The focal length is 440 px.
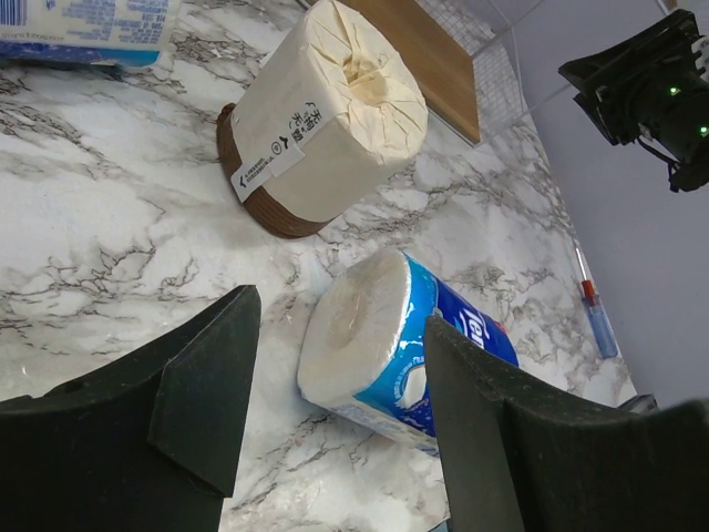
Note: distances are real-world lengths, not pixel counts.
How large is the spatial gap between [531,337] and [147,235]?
444 mm

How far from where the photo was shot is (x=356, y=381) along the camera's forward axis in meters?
0.236

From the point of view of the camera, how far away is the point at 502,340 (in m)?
0.289

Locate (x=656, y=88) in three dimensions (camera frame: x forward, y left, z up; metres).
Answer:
(0.395, -0.276, 0.169)

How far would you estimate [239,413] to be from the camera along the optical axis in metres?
0.119

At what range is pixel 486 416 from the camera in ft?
0.241

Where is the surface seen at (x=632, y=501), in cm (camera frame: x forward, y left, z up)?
(4.1, -2.6, -2.2)

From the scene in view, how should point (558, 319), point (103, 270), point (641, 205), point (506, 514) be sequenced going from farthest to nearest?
point (641, 205) → point (558, 319) → point (103, 270) → point (506, 514)

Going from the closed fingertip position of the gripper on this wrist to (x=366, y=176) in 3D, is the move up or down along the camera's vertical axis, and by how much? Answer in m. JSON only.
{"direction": "up", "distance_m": 0.077}

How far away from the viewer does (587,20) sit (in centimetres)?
75.9

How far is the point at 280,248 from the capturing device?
1.072 ft

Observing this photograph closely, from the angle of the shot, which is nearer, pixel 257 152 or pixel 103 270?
pixel 103 270

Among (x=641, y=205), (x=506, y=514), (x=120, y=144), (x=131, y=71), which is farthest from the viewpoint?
(x=641, y=205)

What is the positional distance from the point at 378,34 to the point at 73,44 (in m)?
0.185

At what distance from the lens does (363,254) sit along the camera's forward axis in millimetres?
385

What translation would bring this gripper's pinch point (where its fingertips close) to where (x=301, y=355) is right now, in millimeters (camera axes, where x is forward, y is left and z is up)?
(153, 32, -40)

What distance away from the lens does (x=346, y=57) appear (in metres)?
0.269

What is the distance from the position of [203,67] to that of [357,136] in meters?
0.174

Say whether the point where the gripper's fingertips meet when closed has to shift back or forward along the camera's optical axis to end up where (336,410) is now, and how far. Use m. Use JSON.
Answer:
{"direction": "forward", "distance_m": 0.111}

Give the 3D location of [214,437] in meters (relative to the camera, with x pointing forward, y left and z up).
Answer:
(0.099, 0.033, -0.038)

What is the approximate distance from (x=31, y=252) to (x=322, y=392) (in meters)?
0.172

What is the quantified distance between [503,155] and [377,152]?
47.2 centimetres

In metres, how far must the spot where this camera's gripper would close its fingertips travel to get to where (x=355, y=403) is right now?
0.110

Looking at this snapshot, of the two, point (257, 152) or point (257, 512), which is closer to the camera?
point (257, 512)

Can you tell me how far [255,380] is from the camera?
0.912ft

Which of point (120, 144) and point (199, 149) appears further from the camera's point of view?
point (199, 149)
